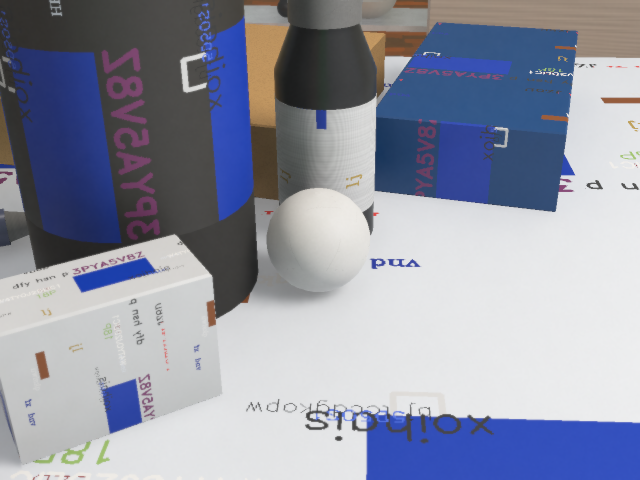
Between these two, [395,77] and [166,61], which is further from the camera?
[395,77]

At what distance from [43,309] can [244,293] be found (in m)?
0.102

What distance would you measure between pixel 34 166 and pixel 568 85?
10.85 inches

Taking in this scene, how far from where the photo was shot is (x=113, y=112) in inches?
10.28

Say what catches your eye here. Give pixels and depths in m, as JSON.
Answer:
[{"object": "bottle", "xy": [326, 103], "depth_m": 0.327}, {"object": "ball", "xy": [318, 240], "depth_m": 0.304}]

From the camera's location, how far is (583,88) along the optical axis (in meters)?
0.547

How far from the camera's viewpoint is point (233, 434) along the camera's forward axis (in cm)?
25.7

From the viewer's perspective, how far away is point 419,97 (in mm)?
413

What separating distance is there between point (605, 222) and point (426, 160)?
0.087 m

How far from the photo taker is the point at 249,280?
0.326 metres

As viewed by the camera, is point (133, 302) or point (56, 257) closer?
point (133, 302)

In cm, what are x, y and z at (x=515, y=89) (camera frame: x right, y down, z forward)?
(10.0, -7.7, 42.3)

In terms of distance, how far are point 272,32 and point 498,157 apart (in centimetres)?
21.1

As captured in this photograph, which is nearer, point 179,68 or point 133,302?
point 133,302

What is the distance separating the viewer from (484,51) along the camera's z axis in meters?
0.484

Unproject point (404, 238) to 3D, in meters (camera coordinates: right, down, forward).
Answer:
(0.038, -0.001, 0.368)

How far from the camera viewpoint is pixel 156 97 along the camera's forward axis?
26.3 cm

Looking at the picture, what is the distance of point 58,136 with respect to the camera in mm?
267
